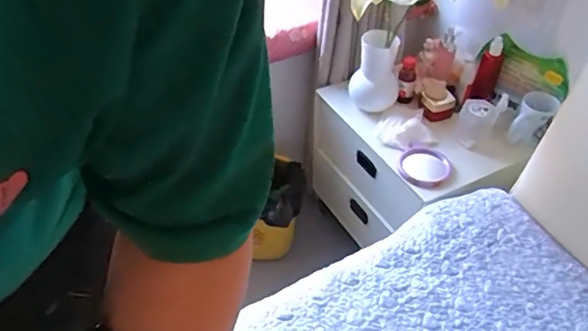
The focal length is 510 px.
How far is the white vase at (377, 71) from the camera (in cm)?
113.5
